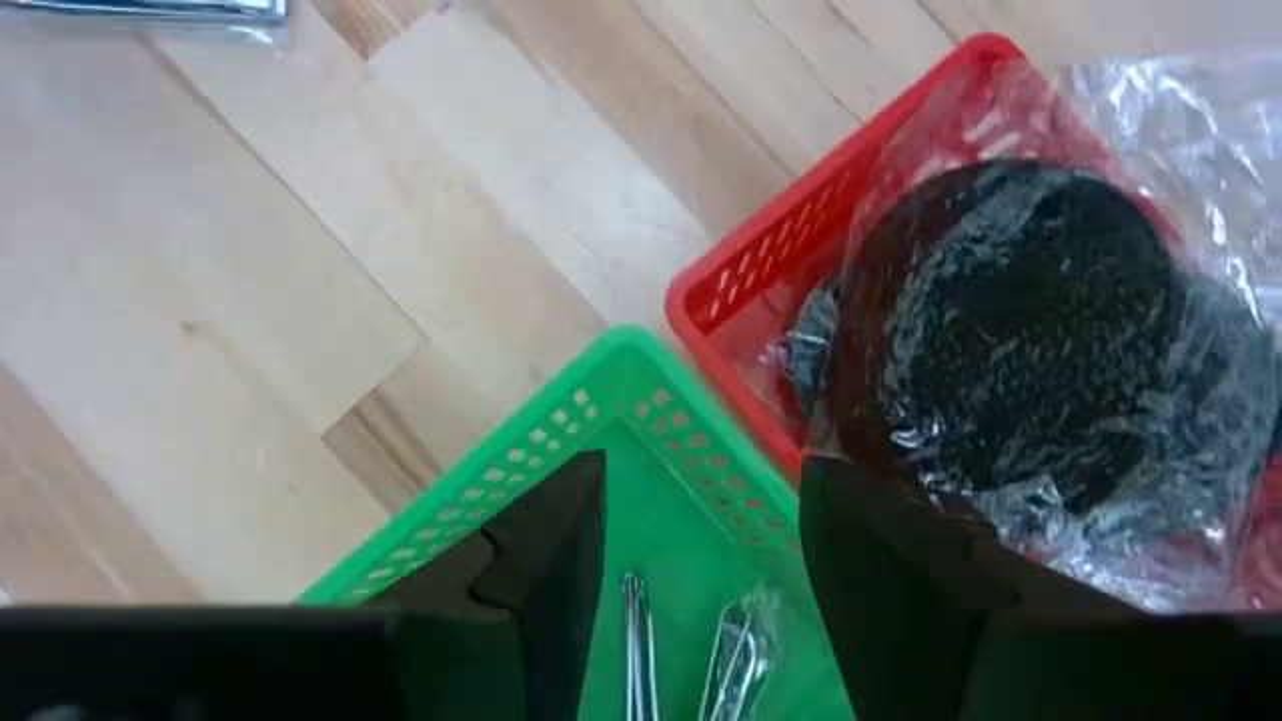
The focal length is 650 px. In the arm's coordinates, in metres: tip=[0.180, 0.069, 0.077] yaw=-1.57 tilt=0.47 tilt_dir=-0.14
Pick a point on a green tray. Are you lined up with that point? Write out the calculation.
Green tray: at (702, 521)
Going straight down, the gripper lands at: (659, 454)
Offset right in the picture ≈ 0.014 m
Offset up in the picture ≈ -0.020 m
Picture right, in the arm's axes = (cos(yaw), sin(yaw)) = (cos(-1.57), sin(-1.57)) = (0.001, -1.000)
Picture up, in the arm's axes = (-sin(yaw), cos(yaw)) = (1.000, 0.001)
Move = offset right · picture right + offset up · picture up = 0.014 · (0.001, -1.000) + (-0.020) · (1.000, 0.001) = (-0.020, -0.014) m
New position = tip + move = (0.180, 0.069) + (-0.020, -0.014) = (0.160, 0.055) m
Length of the move = √((-0.020)² + (-0.014)²) = 0.024 m
Lined up (within 0.02 m)? 0.024 ≥ 0.02, so no
